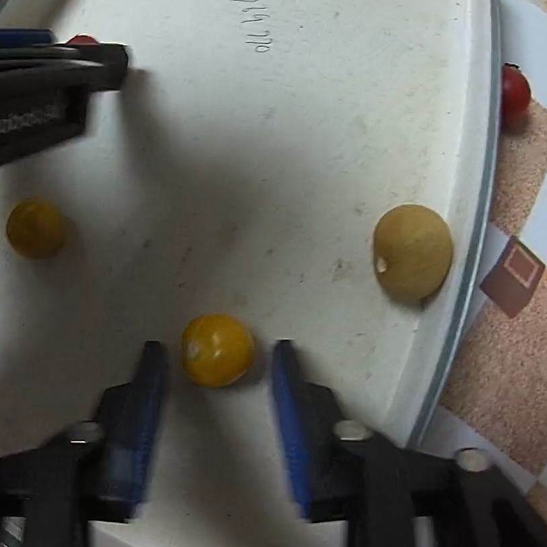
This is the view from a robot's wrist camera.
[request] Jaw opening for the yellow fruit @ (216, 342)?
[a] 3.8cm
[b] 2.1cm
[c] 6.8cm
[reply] b
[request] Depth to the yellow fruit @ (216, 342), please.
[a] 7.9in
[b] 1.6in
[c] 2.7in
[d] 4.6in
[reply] d
